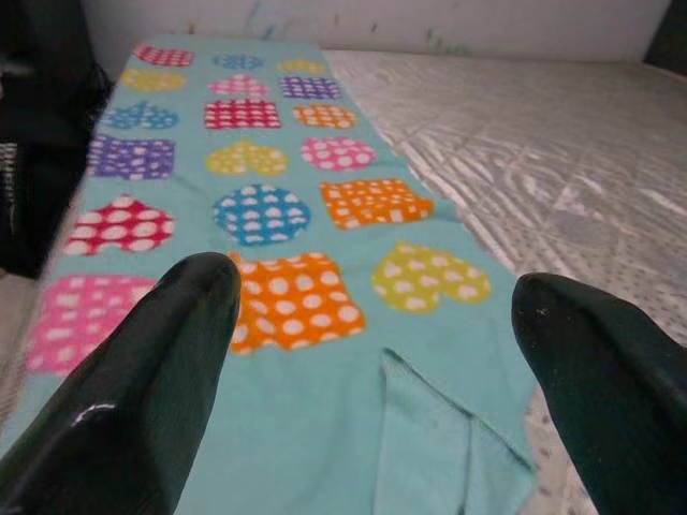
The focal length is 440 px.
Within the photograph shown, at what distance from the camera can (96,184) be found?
556 mm

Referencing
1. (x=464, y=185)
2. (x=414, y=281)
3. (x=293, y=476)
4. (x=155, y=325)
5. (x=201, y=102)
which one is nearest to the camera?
(x=155, y=325)

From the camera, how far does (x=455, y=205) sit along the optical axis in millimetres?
612

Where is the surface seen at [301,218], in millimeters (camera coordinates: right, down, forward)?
(-60, -49, 547)

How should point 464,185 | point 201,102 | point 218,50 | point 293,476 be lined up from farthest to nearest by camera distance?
point 218,50, point 201,102, point 464,185, point 293,476

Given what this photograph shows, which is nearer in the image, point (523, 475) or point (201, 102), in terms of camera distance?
point (523, 475)

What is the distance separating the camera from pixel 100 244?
1.533 feet

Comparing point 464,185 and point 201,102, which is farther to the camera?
point 201,102

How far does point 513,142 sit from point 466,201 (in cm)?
28.2

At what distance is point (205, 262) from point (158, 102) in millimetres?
815

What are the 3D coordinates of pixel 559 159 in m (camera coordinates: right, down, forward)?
(0.378, -0.176, 0.779)

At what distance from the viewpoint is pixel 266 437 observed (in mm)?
307

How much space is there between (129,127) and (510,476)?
712mm

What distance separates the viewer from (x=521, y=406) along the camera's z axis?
13.68 inches

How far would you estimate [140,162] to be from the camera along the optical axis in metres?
0.618

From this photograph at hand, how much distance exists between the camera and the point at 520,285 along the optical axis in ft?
0.326

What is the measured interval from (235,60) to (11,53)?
0.435 metres

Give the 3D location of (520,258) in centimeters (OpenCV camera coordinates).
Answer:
(20.6, 0.1, 52.5)

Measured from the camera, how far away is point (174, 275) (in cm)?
8.5

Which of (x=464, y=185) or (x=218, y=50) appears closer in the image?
(x=464, y=185)

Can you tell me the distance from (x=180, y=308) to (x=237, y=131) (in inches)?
28.23

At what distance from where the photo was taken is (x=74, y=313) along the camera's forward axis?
1.247 feet

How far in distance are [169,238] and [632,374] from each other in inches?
19.32
